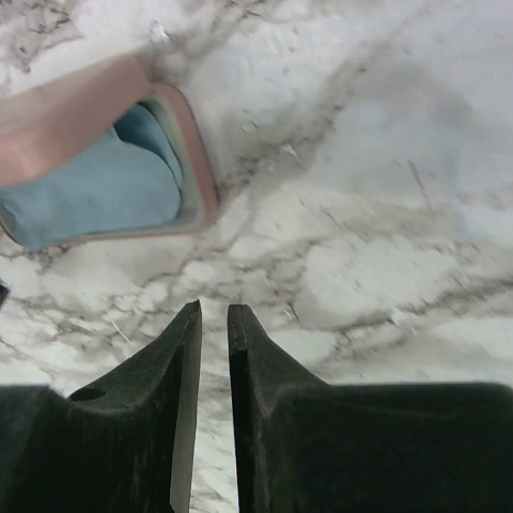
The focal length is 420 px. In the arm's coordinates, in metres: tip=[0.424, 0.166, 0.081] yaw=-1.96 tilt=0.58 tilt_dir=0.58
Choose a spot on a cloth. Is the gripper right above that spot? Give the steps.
Cloth: at (93, 187)
Where the gripper would land: (283, 231)
Offset right in the picture ≈ -0.110 m
Offset up in the picture ≈ 0.004 m
Picture right, in the arm's axes = (cos(yaw), sin(yaw)) = (cos(-1.96), sin(-1.96)) = (-0.379, -0.925)
Picture up, in the arm's axes = (-sin(yaw), cos(yaw)) = (0.925, -0.379)
Move = offset right × picture right + offset up × picture up = -0.110 × (-0.379, -0.925) + 0.004 × (0.925, -0.379) = (0.045, 0.100) m
New position = tip + move = (0.424, 0.166) + (0.045, 0.100) = (0.469, 0.266) m
Length of the move = √(0.045² + 0.100²) = 0.110 m
Lined up (within 0.02 m)? 0.110 ≥ 0.02, so no
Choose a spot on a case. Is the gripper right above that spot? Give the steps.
Case: at (193, 160)
Where the gripper would land: (283, 231)
Offset right in the picture ≈ -0.043 m
Offset up in the picture ≈ 0.030 m
Picture right, in the arm's axes = (cos(yaw), sin(yaw)) = (cos(-1.96), sin(-1.96)) = (-0.379, -0.925)
Picture up, in the arm's axes = (-sin(yaw), cos(yaw)) = (0.925, -0.379)
Move = offset right × picture right + offset up × picture up = -0.043 × (-0.379, -0.925) + 0.030 × (0.925, -0.379) = (0.044, 0.028) m
New position = tip + move = (0.424, 0.166) + (0.044, 0.028) = (0.468, 0.194) m
Length of the move = √(0.044² + 0.028²) = 0.052 m
Lined up (within 0.02 m)? 0.052 ≥ 0.02, so no
